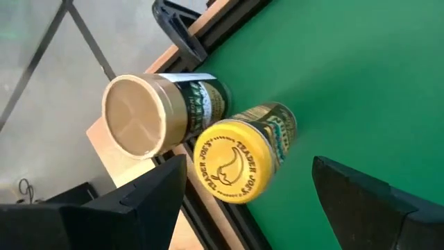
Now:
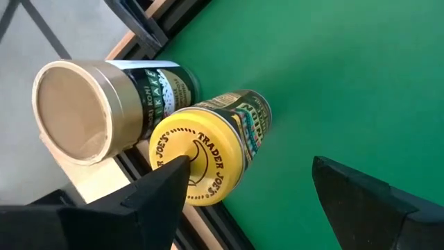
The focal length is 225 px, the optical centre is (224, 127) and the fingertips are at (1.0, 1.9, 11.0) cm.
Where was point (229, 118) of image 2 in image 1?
[262, 130]
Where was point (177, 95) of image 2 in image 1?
[214, 104]
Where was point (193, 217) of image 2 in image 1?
[217, 216]
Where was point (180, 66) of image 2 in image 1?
[217, 78]
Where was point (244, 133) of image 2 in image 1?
[274, 143]
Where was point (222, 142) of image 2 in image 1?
[256, 150]
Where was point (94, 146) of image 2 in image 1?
[147, 144]
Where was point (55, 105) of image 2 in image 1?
[122, 109]
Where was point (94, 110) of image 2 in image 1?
[151, 115]
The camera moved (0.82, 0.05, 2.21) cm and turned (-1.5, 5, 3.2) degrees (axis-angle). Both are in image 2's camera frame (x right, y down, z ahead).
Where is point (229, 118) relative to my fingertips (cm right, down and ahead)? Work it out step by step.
In image 1: (262, 130)
Lens distortion: small
Without the rotation = (262, 130) rotated by (1.5, -5, -3.2) degrees = (242, 123)
Disparity in x = 242 - 229 = 13 px
Pixels from centre = 242 - 224 = 18 px
Depth = (focal length * move right - pixels from centre * move ahead) / disparity = (225 * 0.82 - 18 * 2.21) / 13 = (184.5 - 39.78) / 13 = 144.72 / 13 = 11.1 cm
Right of the camera = (x - centre x) * depth / focal length = (229 - 224) * 11.1 / 225 = 0.2 cm
Down from the camera = (y - centre y) * depth / focal length = (118 - 127) * 11.1 / 225 = -0.4 cm
Offset = (right, down, depth) - fingertips = (0.2, -0.4, 11.1) - (1.0, 1.9, 11.0) = (-0.8, -2.3, 0.1) cm
Is that point where the fingertips would close? no
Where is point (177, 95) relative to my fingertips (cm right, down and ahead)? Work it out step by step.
In image 1: (214, 104)
Lens distortion: small
Without the rotation = (214, 104) rotated by (1.5, -5, -3.2) degrees = (193, 99)
Disparity in x = 193 - 177 = 16 px
Pixels from centre = 193 - 224 = -31 px
Depth = (focal length * move right - pixels from centre * move ahead) / disparity = (225 * 0.82 - (-31) * 2.21) / 16 = (184.5 - (-68.51)) / 16 = 253.01 / 16 = 15.8 cm
Right of the camera = (x - centre x) * depth / focal length = (177 - 224) * 15.8 / 225 = -3.3 cm
Down from the camera = (y - centre y) * depth / focal length = (95 - 127) * 15.8 / 225 = -2.2 cm
Offset = (right, down, depth) - fingertips = (-3.3, -2.2, 15.8) - (1.0, 1.9, 11.0) = (-4.3, -4.1, 4.8) cm
Is that point where the fingertips would close? no
